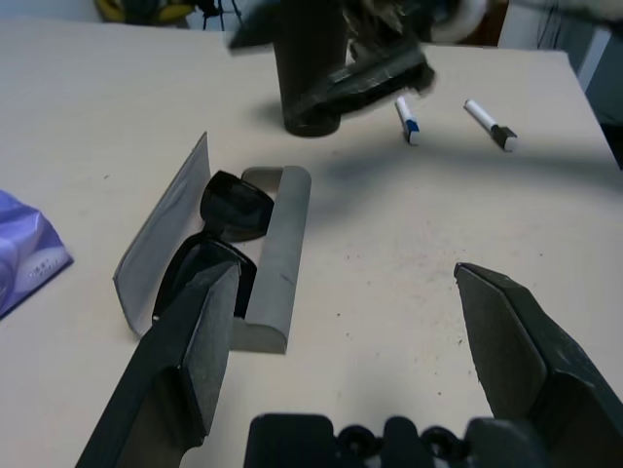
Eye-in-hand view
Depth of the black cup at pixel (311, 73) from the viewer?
Approximately 0.344 meters.
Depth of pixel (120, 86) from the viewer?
Approximately 0.527 meters.
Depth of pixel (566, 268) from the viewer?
Approximately 0.241 meters.
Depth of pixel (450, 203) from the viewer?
Approximately 0.299 meters.
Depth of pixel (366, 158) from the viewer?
Approximately 0.357 meters.
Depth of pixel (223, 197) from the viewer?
Approximately 0.275 meters.
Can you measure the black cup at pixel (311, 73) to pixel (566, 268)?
That's roughly 0.254 meters.
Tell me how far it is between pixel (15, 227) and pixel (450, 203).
They're about 0.291 meters apart.
